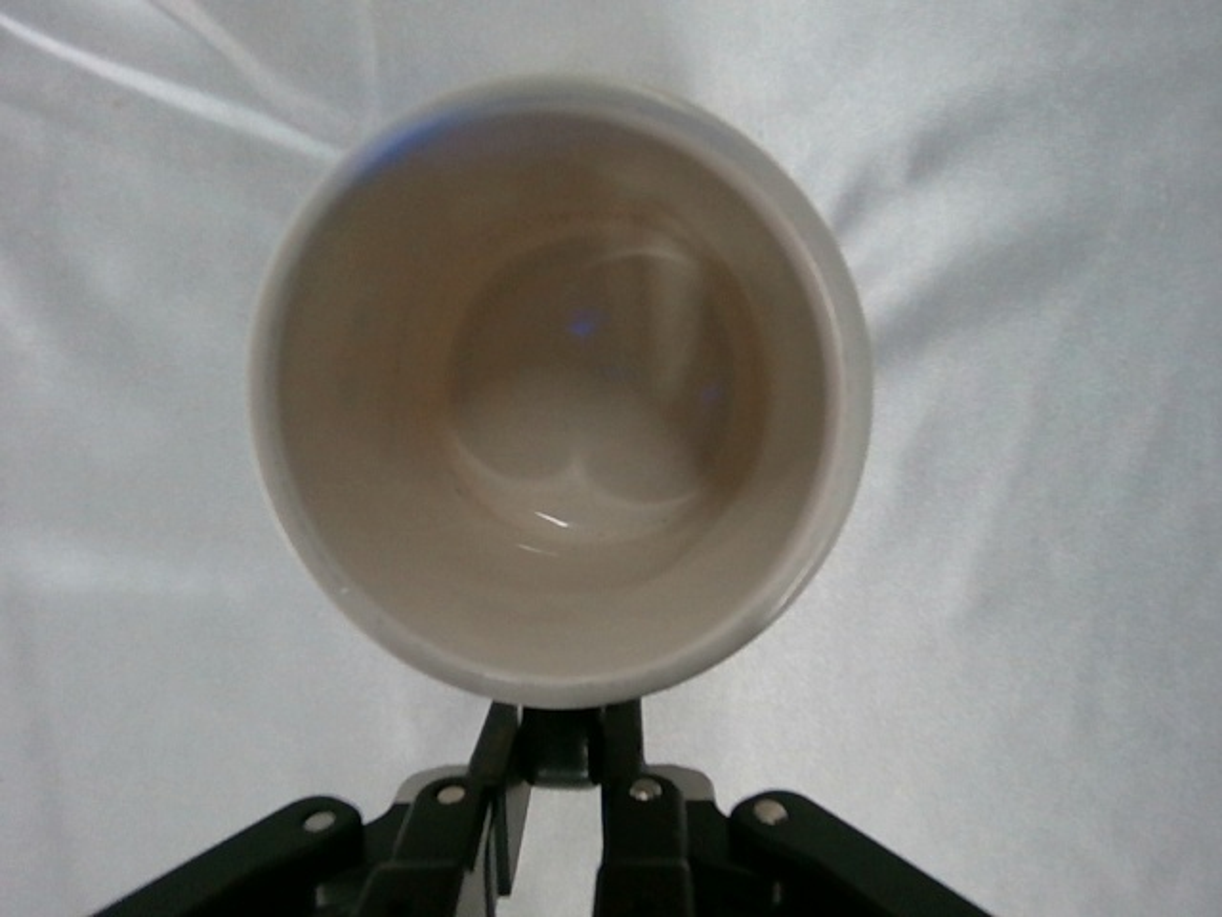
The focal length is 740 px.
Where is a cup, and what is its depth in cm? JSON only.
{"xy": [562, 352], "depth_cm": 19.1}
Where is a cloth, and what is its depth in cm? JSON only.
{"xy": [990, 679], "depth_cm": 22.6}
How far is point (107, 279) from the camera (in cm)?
21.6
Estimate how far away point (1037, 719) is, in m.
0.23
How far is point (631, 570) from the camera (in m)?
0.17
